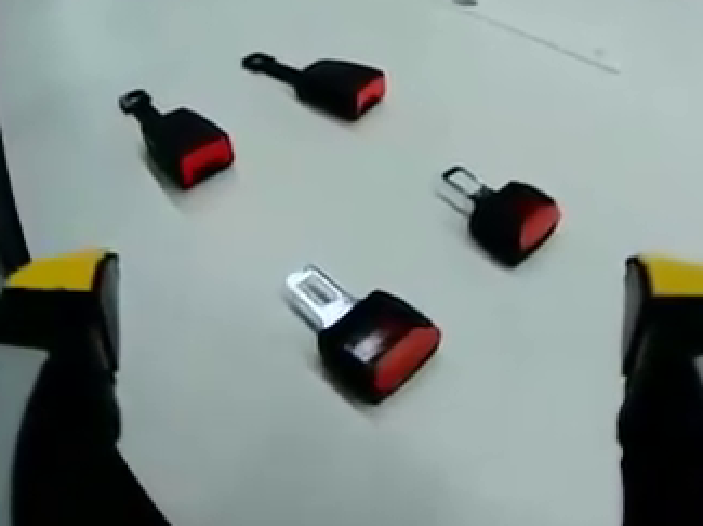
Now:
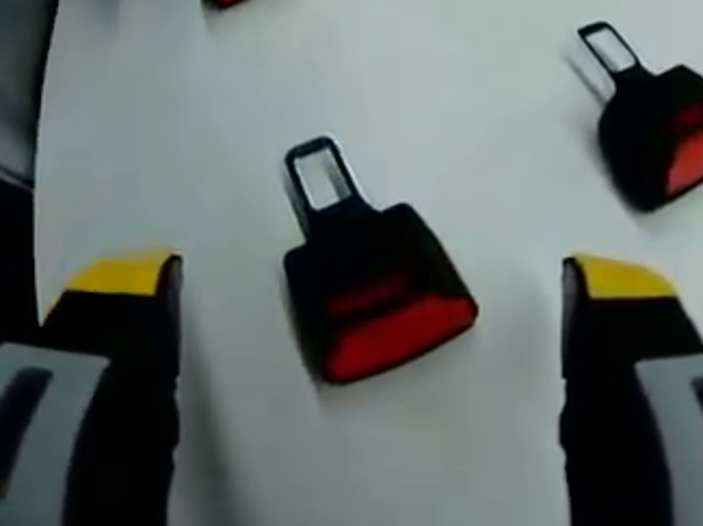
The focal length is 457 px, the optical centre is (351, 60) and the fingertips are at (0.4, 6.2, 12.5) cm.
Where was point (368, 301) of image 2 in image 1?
[377, 345]
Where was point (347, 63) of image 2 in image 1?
[293, 219]
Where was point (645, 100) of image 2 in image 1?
[495, 206]
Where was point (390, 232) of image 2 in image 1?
[376, 305]
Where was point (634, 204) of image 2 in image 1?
[504, 263]
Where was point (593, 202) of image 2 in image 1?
[478, 269]
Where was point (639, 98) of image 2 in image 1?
[490, 206]
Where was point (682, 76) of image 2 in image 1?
[514, 187]
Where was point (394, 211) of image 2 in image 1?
[372, 295]
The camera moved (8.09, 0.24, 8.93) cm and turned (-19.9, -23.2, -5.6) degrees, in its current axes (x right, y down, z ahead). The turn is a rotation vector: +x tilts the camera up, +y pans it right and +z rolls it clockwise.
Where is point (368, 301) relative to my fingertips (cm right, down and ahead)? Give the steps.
Same point in image 1: (377, 345)
Lens distortion: noticeable, but triangulation still works here
Without the rotation = (377, 345) rotated by (19.9, 23.2, 5.6) degrees = (540, 182)
Parallax in x = 540 − 368 = 172 px
Pixels from centre = 540 − 351 = 189 px
Depth = (focal length × move right − pixels from centre × move ahead) ÷ parallax = (457 × 8.09 − 189 × 8.93) ÷ 172 = (3697.13 − 1687.77) ÷ 172 = 2009.36 ÷ 172 = 11.7 cm
Right of the camera ≈ 0.5 cm
Down from the camera ≈ 6.9 cm
From the fingertips = (right, down, depth) − fingertips = (0.5, 6.9, 11.7) − (0.4, 6.2, 12.5) = (0.1, 0.7, -0.8) cm
Is that point where the fingertips would close? yes
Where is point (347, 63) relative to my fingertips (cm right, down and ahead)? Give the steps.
Same point in image 1: (293, 219)
Lens distortion: small
Without the rotation = (293, 219) rotated by (19.9, 23.2, 5.6) degrees = (474, 57)
Parallax in x = 474 − 347 = 127 px
Pixels from centre = 474 − 351 = 123 px
Depth = (focal length × move right − pixels from centre × move ahead) ÷ parallax = (457 × 8.09 − 123 × 8.93) ÷ 127 = (3697.13 − 1098.39) ÷ 127 = 2598.74 ÷ 127 = 20.5 cm
Right of the camera = (x − centre x) × depth ÷ focal length = (347 − 351) × 20.5 ÷ 457 = -0.2 cm
Down from the camera = (y − centre y) × depth ÷ focal length = (63 − 60) × 20.5 ÷ 457 = 0.1 cm
From the fingertips = (right, down, depth) − fingertips = (-0.2, 0.1, 20.5) − (0.4, 6.2, 12.5) = (-0.6, -6.1, 8.0) cm
Is that point where the fingertips would close? no
